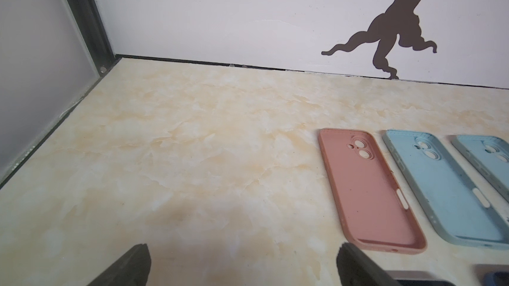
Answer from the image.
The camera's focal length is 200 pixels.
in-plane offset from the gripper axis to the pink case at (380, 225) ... right by 5.5 inches, then down by 2.8 inches
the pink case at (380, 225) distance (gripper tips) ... 6.9 inches
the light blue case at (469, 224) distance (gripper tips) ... 10.5 inches
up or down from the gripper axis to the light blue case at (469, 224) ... down
